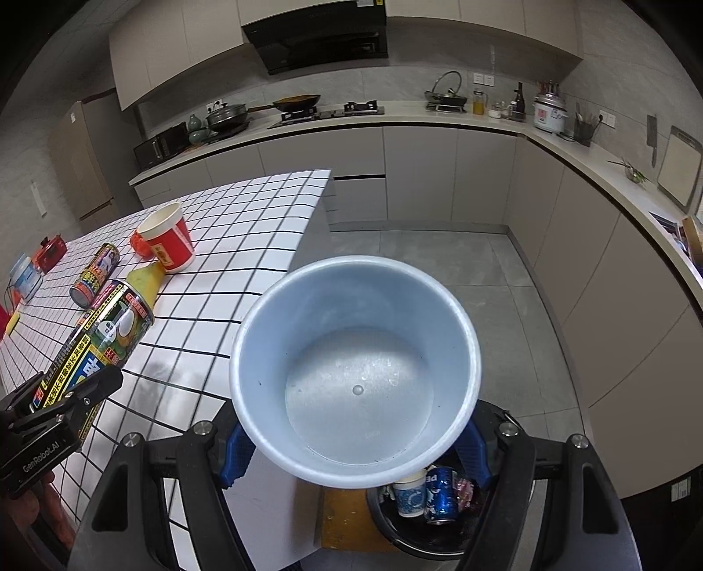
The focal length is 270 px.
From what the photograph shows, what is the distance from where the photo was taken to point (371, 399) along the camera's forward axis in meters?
0.113

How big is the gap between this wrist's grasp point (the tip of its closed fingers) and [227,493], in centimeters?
14.8

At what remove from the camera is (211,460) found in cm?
6.4

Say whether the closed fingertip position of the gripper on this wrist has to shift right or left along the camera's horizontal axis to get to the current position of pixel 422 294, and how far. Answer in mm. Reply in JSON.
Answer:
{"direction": "right", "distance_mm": 26}

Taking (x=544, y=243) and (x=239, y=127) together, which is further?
(x=239, y=127)

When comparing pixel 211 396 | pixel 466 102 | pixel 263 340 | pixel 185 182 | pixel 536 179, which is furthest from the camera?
pixel 185 182

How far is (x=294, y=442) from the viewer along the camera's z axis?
0.094m

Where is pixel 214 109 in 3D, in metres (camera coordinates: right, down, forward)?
(-1.155, -1.602, 1.581)

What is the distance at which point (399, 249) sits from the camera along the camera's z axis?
5.490 feet

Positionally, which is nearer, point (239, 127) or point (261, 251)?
point (261, 251)

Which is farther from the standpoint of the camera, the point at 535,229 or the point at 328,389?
the point at 535,229

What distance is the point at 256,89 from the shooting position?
4.908 feet

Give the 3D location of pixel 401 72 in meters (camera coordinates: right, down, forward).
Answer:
(0.333, -1.626, 1.366)

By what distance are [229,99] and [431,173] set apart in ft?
5.602

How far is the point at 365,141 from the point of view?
1347mm

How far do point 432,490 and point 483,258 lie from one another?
1479 millimetres

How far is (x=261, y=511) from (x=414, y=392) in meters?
0.246

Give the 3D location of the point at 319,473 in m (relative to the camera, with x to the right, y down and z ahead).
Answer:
(-0.010, 0.048, 0.065)

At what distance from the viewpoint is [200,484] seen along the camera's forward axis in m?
0.051

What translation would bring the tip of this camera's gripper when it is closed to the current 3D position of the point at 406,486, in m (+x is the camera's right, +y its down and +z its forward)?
(0.090, 0.284, 0.259)

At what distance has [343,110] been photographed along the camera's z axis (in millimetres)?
1441

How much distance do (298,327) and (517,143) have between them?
1731 millimetres

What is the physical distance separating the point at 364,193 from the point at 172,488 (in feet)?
5.634

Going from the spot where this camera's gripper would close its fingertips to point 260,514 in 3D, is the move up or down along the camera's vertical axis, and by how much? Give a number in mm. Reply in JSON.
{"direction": "down", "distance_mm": 189}

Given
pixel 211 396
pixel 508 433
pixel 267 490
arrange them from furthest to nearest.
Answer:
pixel 267 490, pixel 211 396, pixel 508 433

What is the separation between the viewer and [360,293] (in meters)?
0.117

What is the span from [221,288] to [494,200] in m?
1.756
